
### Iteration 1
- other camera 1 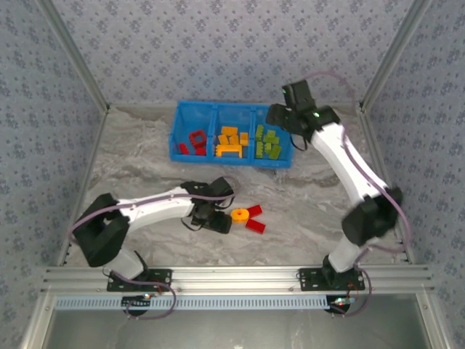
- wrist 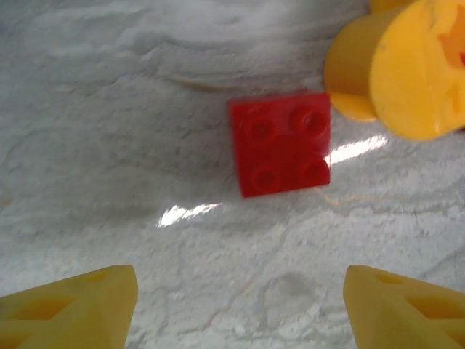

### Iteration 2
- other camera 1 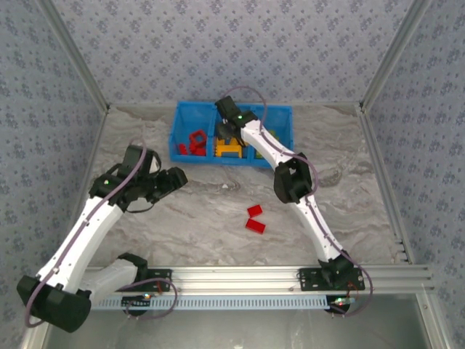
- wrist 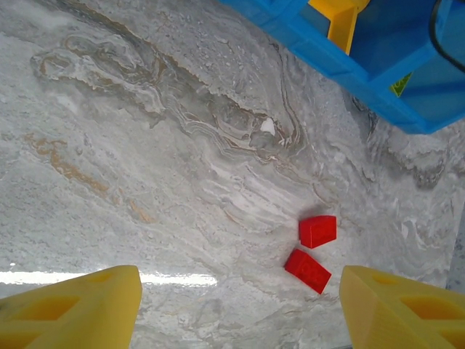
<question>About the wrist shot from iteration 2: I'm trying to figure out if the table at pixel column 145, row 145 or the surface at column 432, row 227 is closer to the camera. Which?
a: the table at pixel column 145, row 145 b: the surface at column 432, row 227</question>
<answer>a</answer>
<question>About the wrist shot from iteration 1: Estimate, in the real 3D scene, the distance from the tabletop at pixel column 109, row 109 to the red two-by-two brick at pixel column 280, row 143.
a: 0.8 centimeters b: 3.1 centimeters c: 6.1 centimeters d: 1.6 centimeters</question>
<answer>c</answer>
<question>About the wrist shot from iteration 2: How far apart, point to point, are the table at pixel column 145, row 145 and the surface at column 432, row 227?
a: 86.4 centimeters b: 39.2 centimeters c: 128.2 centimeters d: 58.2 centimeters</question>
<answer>d</answer>
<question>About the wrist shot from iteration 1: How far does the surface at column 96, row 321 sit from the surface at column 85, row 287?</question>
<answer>0.9 centimeters</answer>
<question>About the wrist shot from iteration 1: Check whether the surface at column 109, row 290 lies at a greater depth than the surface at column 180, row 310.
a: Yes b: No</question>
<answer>b</answer>
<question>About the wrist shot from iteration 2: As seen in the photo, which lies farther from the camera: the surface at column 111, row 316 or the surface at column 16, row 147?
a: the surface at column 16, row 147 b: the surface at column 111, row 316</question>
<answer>a</answer>
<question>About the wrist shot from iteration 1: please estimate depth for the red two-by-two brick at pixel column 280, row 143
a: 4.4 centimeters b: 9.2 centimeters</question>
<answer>b</answer>
